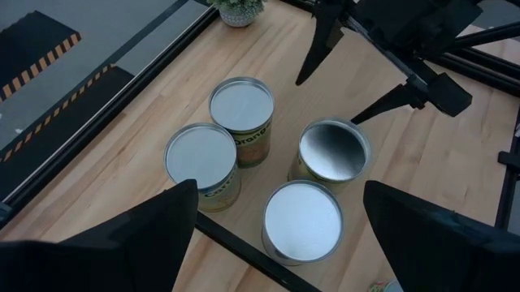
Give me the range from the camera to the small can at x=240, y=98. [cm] The small can at x=240, y=98 sits about 27.7 cm away.
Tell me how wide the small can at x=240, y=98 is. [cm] I'd estimate 5.5 cm.
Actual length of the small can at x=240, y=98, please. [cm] I'd say 9.9 cm.
